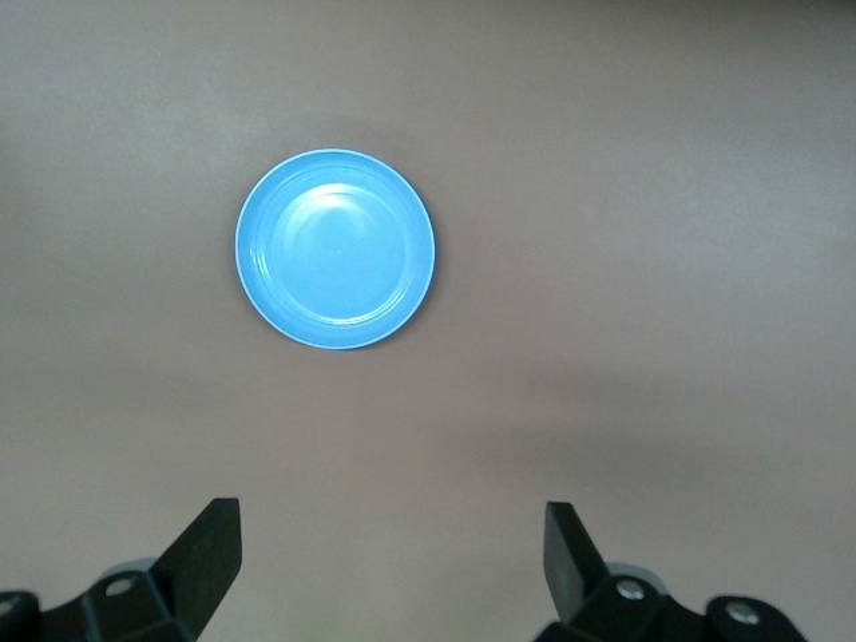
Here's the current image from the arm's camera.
Operator: Quick one: lateral offset from the jaws to the light-blue plate near (335,237)?
A) 3.3 inches right B) 3.3 inches left
Robot: B
Operator: wrist cam: the light-blue plate near (335,237) above or below the jaws' center line, how far
A) 4.1 inches down B) 4.1 inches up
Robot: B
Operator: Going 36 inches along the direction the fingers point: short of the light-blue plate near (335,237) still?
A) No B) Yes
Robot: A
